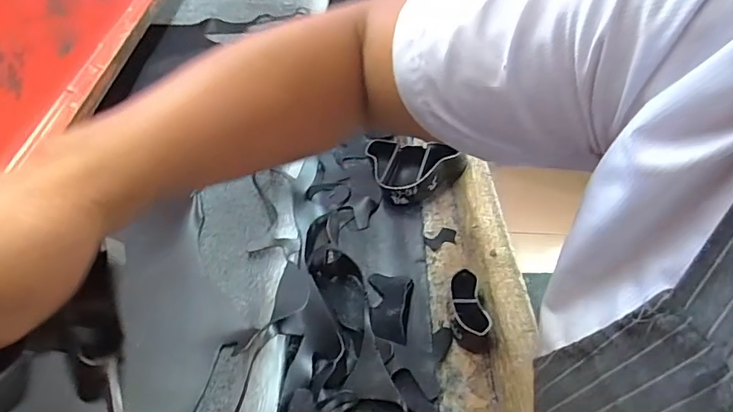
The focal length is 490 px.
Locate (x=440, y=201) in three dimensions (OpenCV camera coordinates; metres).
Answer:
(0.094, -0.005, 0.626)

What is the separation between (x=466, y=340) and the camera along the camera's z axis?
18.94 inches

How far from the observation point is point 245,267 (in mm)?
511

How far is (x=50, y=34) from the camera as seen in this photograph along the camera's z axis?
546 mm

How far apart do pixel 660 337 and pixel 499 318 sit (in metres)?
0.272

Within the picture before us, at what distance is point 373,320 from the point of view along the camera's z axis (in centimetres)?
49.7

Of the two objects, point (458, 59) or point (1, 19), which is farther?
point (1, 19)

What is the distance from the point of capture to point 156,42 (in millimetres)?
855

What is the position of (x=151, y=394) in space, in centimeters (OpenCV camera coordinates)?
(-17.8, 15.6, 41.0)

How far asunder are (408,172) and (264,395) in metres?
0.336

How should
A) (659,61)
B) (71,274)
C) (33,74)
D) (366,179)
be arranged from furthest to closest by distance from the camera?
(366,179), (33,74), (71,274), (659,61)

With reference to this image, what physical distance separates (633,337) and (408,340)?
0.936 ft

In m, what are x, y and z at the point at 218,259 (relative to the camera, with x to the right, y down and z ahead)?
(-0.155, 0.056, 0.519)

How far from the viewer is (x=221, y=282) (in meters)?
0.500

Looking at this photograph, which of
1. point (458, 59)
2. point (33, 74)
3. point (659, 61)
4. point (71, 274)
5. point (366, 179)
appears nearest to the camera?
point (659, 61)

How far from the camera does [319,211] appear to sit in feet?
1.956

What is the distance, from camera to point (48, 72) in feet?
1.806

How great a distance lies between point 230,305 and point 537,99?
1.154ft

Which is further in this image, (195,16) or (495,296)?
(195,16)

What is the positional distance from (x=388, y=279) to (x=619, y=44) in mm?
366

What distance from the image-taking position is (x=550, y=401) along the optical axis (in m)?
0.261

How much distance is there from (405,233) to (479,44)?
350 mm

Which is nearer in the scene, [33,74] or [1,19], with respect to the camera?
[1,19]
